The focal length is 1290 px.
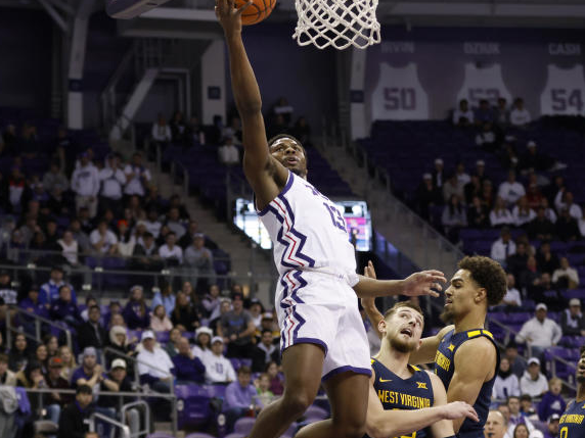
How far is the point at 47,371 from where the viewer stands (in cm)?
1635

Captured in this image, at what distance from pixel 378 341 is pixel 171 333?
318 centimetres

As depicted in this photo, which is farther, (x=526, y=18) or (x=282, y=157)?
(x=526, y=18)

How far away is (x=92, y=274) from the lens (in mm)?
20212

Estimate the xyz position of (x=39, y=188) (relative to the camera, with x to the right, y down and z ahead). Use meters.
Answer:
(-4.49, -0.54, 22.95)

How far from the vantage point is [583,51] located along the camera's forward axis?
33.5m

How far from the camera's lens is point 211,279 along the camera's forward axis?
2097 centimetres

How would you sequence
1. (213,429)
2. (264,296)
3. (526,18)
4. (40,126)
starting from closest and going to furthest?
(213,429) → (264,296) → (40,126) → (526,18)

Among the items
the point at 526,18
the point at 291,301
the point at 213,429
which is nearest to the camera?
the point at 291,301

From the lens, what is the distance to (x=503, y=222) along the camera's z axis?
2664cm

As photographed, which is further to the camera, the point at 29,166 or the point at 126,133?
the point at 126,133

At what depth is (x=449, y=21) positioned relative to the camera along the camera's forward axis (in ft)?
106

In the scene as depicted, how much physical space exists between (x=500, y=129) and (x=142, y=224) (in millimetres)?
11326

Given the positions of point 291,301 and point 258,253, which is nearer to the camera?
point 291,301

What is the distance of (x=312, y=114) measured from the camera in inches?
1263

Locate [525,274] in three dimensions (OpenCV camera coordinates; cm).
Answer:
(429, 102, 2378)

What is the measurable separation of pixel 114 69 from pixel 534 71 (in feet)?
35.4

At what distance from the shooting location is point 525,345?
69.3 feet

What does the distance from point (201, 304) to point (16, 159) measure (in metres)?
5.63

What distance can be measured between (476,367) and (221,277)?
45.4 ft

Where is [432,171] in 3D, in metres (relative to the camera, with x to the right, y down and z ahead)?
(3.10, -1.07, 28.68)

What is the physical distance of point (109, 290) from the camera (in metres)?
20.3

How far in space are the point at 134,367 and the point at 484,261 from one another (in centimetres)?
1024
